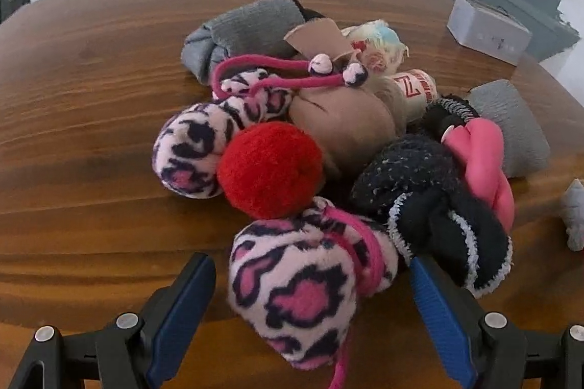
Width-wise, the red pompom comes in at 0.04 m.
Between the red pompom and the box near (486, 29), the one lying at greater depth is the box.
